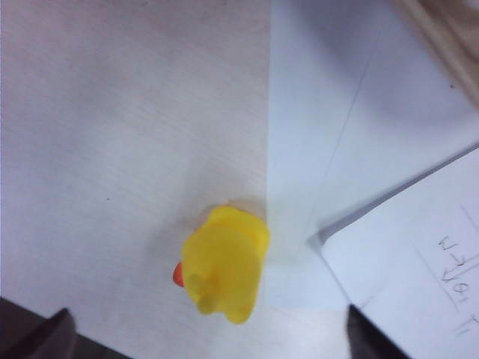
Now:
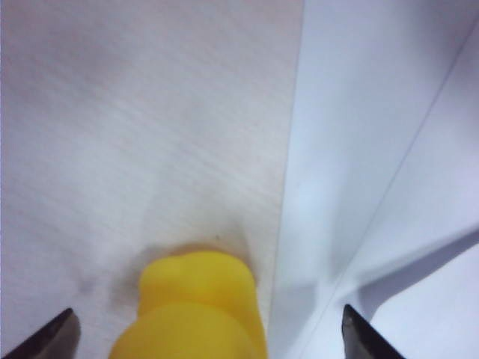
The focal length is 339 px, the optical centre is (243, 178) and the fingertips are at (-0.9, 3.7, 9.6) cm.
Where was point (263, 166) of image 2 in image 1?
[254, 156]
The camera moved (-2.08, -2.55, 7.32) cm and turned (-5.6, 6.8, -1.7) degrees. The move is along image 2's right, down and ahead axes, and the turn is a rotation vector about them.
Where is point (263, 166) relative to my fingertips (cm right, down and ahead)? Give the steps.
Same point in image 1: (254, 156)
Lens distortion: small
Corrected for the turn = (254, 156) rotated by (5.6, -6.8, 1.7) degrees = (215, 122)
Parallax in x = 215 - 263 = -48 px
Pixels from centre = 215 - 243 = -28 px
Depth = (focal length · move right - pixels from centre · move ahead) / parallax = (339 · (-2.08) - (-28) · 7.32) / (-48) = (-705.12 - (-204.96)) / (-48) = -500.16 / (-48) = 10.4 cm
Right of the camera = (x - centre x) · depth / focal length = (263 - 243) · 10.4 / 339 = 0.6 cm
Down from the camera = (y - centre y) · depth / focal length = (166 - 178) · 10.4 / 339 = -0.4 cm
From the fingertips = (right, down, depth) - fingertips = (0.6, -0.4, 10.4) - (-0.9, 3.7, 9.6) = (1.5, -4.1, 0.8) cm
Is that point where the fingertips would close? no
